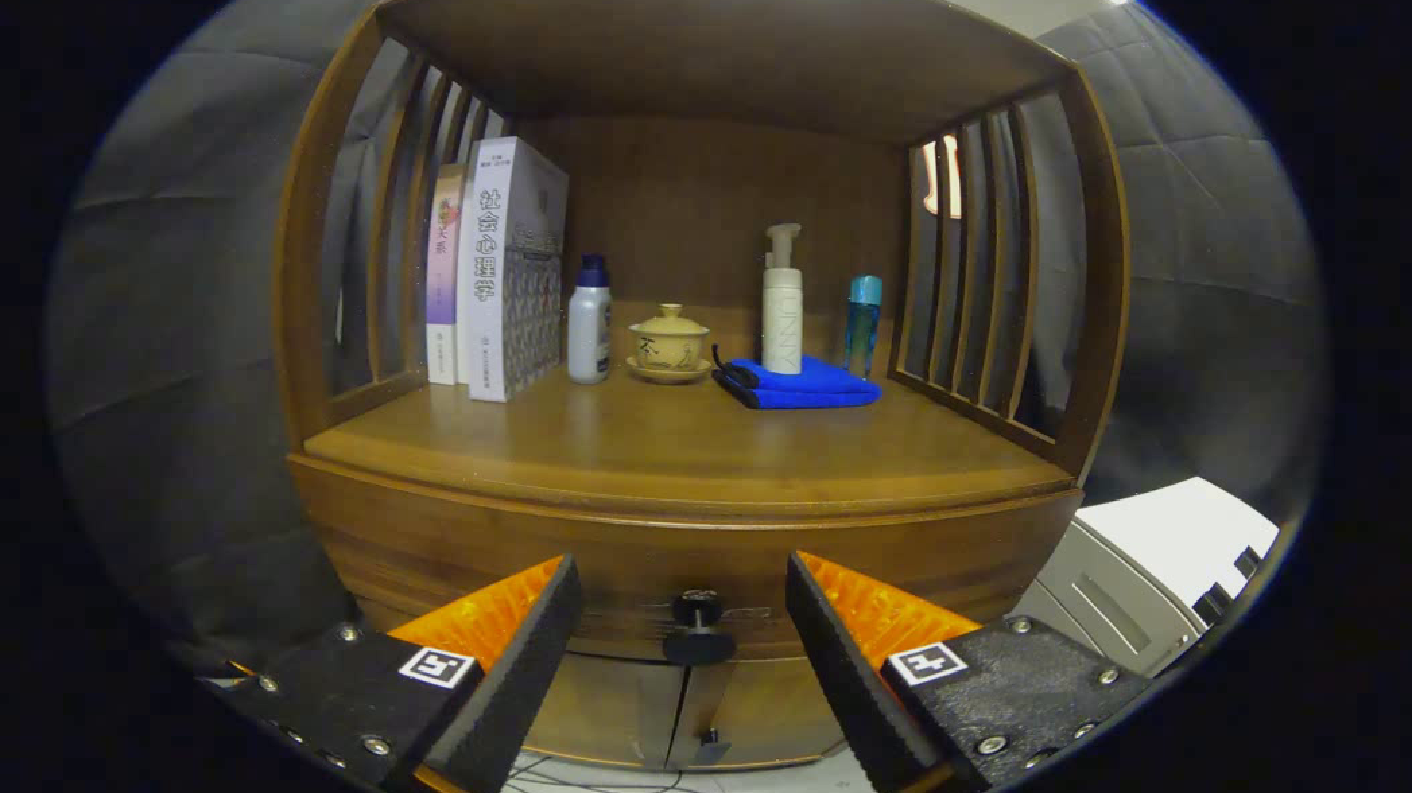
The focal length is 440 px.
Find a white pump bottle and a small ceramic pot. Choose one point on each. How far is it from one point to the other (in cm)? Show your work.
White pump bottle: at (783, 283), depth ≈ 44.6 cm
Small ceramic pot: at (670, 337), depth ≈ 41.9 cm
Offset in the image plane ≈ 13.7 cm
Depth offset = 44.6 − 41.9 = 2.7 cm
Straight-line distance = √(offset in the image plane² + depth offset²) = √(13.7² + 2.7²) = 14.0 cm
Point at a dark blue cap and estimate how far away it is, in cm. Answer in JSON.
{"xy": [592, 276], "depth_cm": 40.2}
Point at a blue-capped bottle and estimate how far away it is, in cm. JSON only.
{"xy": [867, 287], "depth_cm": 42.8}
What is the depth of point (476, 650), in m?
0.079
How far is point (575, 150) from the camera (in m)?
0.480
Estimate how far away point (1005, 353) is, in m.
0.322
